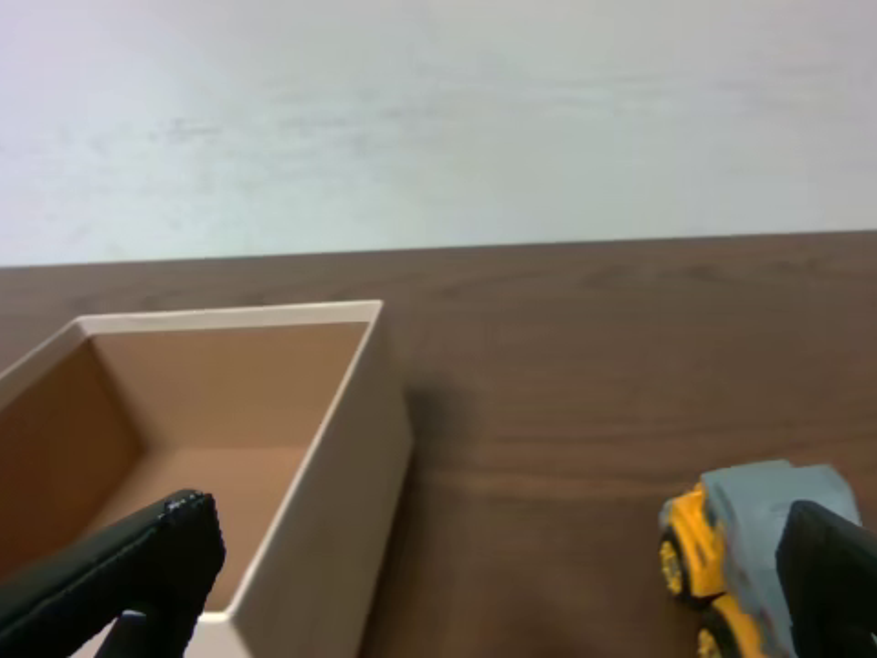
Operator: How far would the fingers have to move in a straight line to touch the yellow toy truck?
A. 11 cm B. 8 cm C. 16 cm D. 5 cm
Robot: C
